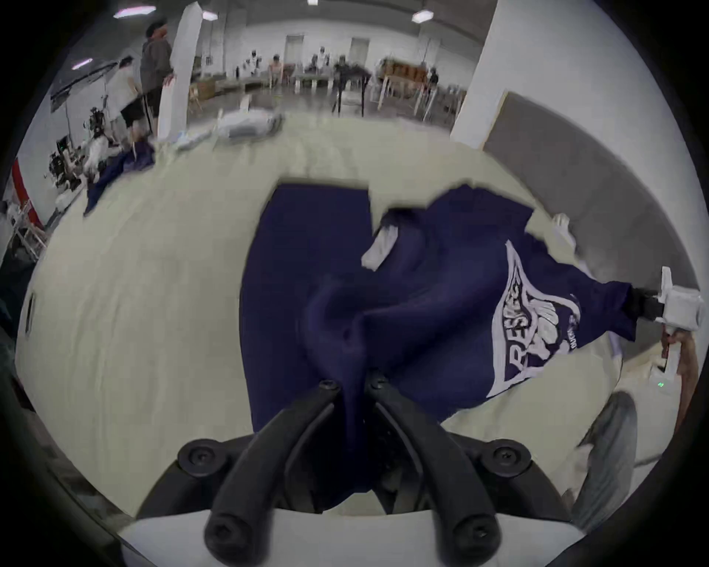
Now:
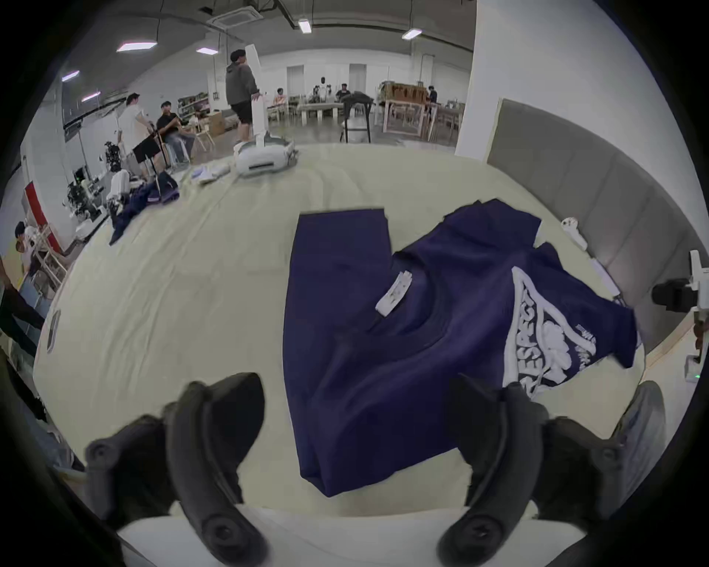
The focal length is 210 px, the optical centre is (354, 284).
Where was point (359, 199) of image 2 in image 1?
[343, 171]
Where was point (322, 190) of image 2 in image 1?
[304, 159]
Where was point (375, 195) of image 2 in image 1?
[360, 168]
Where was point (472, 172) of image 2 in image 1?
[465, 157]
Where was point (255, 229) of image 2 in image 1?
[229, 197]
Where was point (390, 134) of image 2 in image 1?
[385, 110]
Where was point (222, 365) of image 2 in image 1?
[186, 343]
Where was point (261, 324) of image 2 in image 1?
[227, 300]
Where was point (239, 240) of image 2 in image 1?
[212, 208]
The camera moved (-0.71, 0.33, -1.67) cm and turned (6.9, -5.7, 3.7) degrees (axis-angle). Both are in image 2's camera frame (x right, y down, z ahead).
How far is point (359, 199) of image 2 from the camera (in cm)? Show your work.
Match in image 1: (343, 171)
Lens distortion: too large to triangulate
Depth ≈ 41.6 cm
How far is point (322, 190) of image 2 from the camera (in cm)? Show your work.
Match in image 1: (304, 159)
Lens distortion: too large to triangulate
Depth ≈ 44.1 cm
